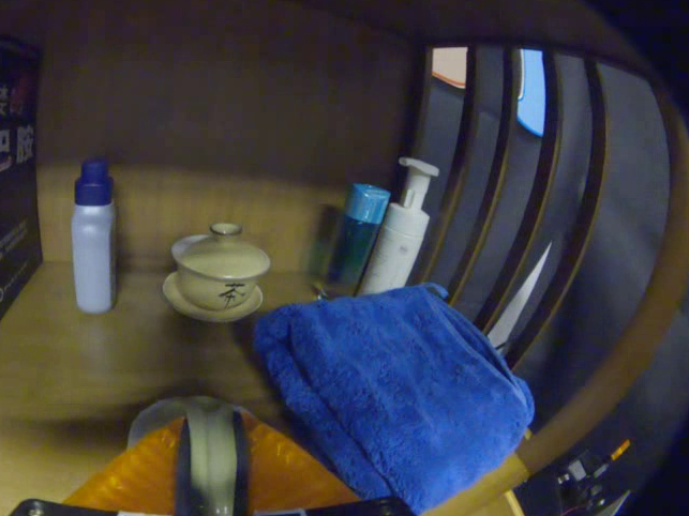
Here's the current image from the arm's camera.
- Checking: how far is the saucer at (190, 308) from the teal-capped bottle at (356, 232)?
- They're about 16.8 centimeters apart.
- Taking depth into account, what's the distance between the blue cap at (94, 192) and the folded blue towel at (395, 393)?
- It comes to 24.4 centimeters.
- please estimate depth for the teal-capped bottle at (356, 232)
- 32.8 centimeters or so.
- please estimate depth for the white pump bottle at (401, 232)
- 33.9 centimeters from the camera.
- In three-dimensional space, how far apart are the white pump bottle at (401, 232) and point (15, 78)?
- Approximately 37.5 centimeters.
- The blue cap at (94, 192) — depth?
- I'd estimate 19.6 centimeters.
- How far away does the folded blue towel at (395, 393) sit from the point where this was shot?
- Roughly 17.5 centimeters from the viewpoint.
